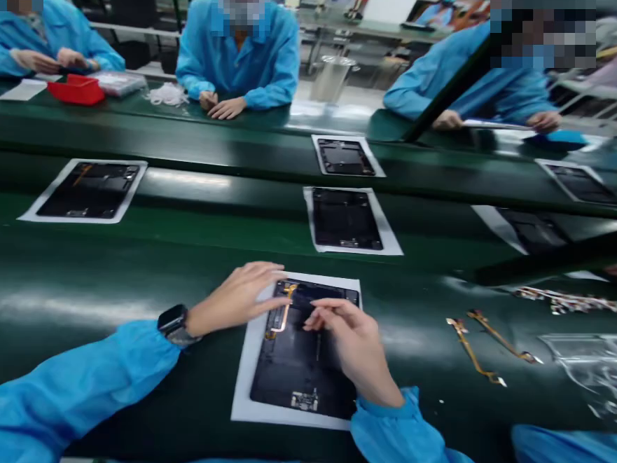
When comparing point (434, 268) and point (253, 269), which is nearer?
point (253, 269)

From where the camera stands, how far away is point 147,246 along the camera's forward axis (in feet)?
1.16

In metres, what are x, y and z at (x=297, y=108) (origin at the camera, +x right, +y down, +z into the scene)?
(-0.126, -1.502, 2.139)

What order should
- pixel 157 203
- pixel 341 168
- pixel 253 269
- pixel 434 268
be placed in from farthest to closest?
pixel 341 168 → pixel 434 268 → pixel 157 203 → pixel 253 269

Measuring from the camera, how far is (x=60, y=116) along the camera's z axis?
555 millimetres

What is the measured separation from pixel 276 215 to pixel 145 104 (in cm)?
75.5

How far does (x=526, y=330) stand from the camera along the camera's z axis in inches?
19.67

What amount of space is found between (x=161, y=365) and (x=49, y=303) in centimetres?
25.2

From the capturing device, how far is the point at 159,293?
315 mm

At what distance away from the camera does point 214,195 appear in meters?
0.51

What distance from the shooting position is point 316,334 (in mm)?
361

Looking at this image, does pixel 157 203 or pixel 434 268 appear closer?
pixel 157 203

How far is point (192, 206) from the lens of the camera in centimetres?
46.5

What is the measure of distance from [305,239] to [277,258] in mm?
96

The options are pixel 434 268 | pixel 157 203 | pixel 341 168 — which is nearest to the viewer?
pixel 157 203

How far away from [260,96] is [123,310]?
0.98 m

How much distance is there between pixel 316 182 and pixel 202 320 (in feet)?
1.88

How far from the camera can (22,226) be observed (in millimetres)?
315

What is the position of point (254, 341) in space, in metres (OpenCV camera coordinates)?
(-0.084, 0.230, 0.319)

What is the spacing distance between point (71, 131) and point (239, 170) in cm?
57.6

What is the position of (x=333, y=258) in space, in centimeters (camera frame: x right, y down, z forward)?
(4.7, 7.5, 46.9)

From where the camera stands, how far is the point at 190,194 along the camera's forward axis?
0.49m
